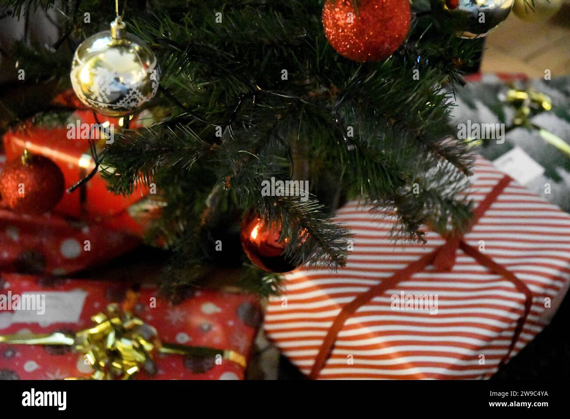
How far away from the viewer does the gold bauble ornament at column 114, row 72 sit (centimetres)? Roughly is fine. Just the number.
53
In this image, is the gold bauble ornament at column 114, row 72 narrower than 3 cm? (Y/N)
N
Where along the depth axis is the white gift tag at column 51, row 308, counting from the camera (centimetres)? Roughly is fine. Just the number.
80
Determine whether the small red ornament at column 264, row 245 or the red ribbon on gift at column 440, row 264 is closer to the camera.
small red ornament
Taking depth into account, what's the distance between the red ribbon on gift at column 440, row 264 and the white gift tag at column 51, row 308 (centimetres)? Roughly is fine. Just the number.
40
